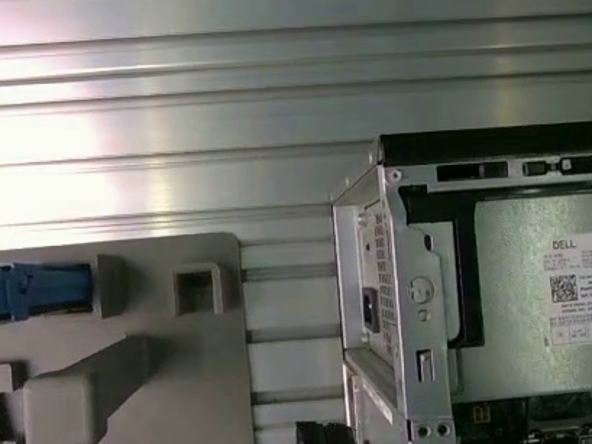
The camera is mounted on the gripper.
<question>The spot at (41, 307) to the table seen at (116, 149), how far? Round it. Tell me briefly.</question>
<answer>Estimated: 6 in.</answer>
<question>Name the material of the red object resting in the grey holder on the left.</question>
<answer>The object in the grey holder on the left is blue, not red, and its material isn't clear from the photo.</answer>
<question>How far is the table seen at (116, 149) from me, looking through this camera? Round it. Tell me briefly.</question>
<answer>I'd estimate 15 in.</answer>
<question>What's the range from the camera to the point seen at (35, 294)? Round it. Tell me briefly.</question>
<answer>10 in or so.</answer>
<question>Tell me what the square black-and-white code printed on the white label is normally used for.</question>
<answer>Being scanned to read information</answer>
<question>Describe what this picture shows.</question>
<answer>An opened Dell computer chassis sits on a ridged metal surface beside a grey fixture holding a blue object.</answer>
